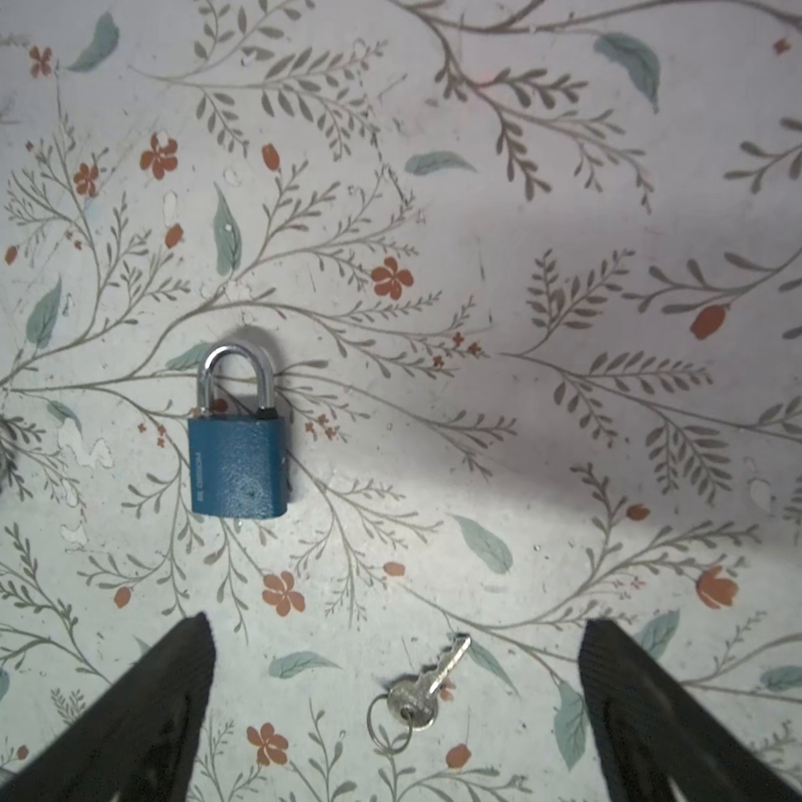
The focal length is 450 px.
Operator: Would pushing the blue padlock at x=236, y=444 toward the gripper mean moving it rightward in the camera's view? Answer in JSON.
Robot: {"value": "yes"}
Operator: Does nudging the small silver key at x=414, y=697 on its right side, as the camera sees it, move it farther or closer, relative to the blue padlock at x=236, y=444? Answer in JSON.
Robot: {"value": "closer"}
